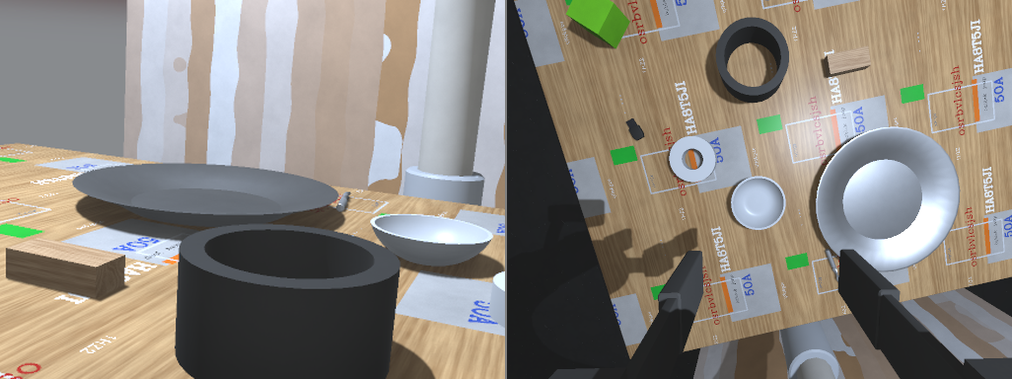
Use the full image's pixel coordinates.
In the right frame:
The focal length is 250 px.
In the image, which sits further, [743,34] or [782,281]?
[782,281]

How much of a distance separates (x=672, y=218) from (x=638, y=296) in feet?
0.486

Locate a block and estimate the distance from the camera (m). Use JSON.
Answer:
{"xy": [846, 61], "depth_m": 0.363}

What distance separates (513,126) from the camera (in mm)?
1128

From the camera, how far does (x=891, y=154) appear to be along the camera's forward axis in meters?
0.396

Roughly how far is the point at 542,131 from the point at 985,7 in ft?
5.085

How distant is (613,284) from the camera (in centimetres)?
41.0

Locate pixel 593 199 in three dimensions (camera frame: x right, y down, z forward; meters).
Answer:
(-0.264, 0.015, 0.390)

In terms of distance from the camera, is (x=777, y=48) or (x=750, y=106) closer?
(x=777, y=48)

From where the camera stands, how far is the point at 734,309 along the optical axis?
1.398ft

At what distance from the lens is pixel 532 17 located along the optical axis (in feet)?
1.154

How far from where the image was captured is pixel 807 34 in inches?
14.65

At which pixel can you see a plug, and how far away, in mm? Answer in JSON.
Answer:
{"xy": [635, 129], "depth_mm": 372}

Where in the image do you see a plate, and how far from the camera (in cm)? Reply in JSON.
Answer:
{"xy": [888, 197], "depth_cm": 40.8}

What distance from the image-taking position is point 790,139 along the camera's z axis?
0.392 meters

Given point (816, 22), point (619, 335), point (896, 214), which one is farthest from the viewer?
point (619, 335)

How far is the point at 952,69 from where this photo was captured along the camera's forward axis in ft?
1.276

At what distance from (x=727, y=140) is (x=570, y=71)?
0.250 m

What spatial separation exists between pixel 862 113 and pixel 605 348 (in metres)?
1.643

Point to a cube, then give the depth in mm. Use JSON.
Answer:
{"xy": [600, 19], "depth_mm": 316}

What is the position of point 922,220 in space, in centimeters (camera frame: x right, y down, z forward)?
(27.5, 5.2, 41.3)

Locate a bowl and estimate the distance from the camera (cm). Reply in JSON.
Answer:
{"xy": [758, 203], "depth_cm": 39.9}
